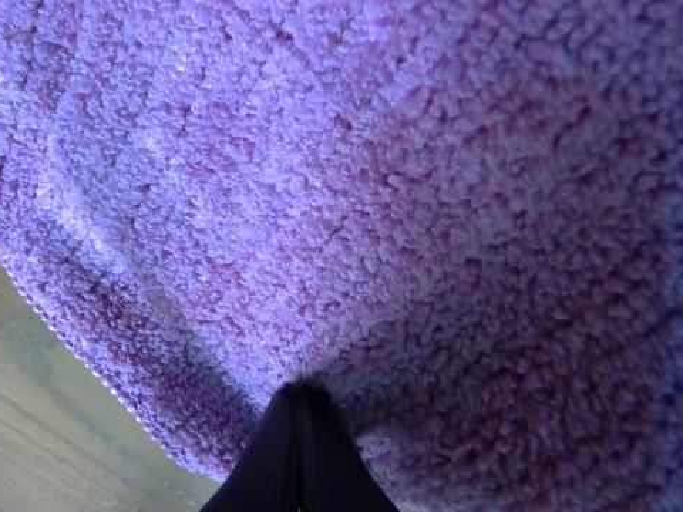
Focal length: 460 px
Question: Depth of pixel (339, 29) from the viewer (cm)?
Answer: 6.4 centimeters

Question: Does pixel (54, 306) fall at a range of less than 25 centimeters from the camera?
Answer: yes

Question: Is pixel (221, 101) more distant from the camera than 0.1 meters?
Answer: no

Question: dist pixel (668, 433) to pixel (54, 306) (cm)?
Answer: 12.2 centimeters

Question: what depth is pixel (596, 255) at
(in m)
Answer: 0.070 meters

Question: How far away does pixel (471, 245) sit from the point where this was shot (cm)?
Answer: 7.5 centimeters

